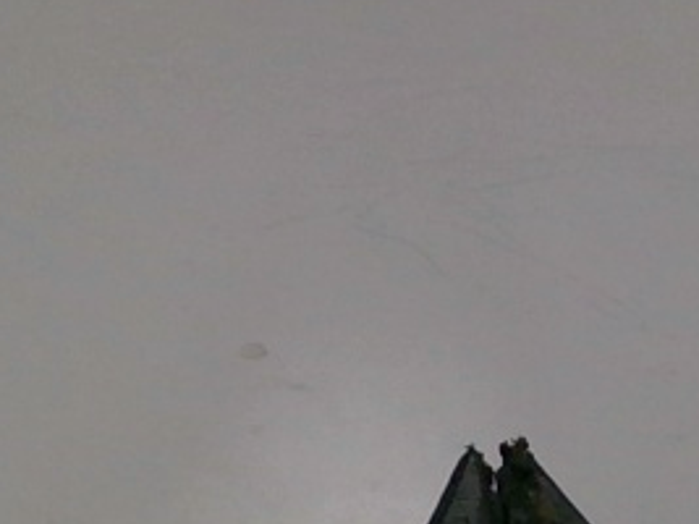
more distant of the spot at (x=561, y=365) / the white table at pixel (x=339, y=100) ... white table at pixel (x=339, y=100)
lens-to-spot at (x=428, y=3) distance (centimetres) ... 38
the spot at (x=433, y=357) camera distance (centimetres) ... 22
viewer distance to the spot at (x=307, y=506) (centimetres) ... 18
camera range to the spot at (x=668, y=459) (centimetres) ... 19
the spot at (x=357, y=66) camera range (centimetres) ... 33
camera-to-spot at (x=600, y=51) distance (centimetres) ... 35
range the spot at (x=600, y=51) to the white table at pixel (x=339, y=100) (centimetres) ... 10
